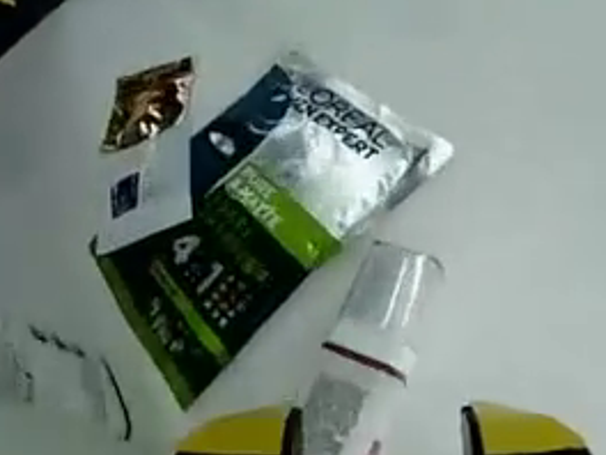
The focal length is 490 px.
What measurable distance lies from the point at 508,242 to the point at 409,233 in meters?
0.039

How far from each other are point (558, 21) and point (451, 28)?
0.061 meters

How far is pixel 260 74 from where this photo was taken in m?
0.267

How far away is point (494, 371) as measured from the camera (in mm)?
153

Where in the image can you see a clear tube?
(359, 352)

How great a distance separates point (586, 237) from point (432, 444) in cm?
9.7

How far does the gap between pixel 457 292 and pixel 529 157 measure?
68mm

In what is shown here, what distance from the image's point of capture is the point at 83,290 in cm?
23.5

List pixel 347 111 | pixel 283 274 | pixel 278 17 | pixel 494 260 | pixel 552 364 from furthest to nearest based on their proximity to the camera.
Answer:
1. pixel 278 17
2. pixel 347 111
3. pixel 283 274
4. pixel 494 260
5. pixel 552 364

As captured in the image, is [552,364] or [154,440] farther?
[154,440]

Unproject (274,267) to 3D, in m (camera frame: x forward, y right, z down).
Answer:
(0.199, -0.012, 0.016)

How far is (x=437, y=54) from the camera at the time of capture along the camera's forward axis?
9.10 inches

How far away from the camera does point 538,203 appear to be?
17.6cm

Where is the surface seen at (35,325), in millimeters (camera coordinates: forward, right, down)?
(237, -150, 55)

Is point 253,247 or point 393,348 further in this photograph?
point 253,247

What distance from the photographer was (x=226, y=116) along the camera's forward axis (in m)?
0.256

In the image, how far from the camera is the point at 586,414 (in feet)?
0.440

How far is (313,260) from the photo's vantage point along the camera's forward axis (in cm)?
19.4
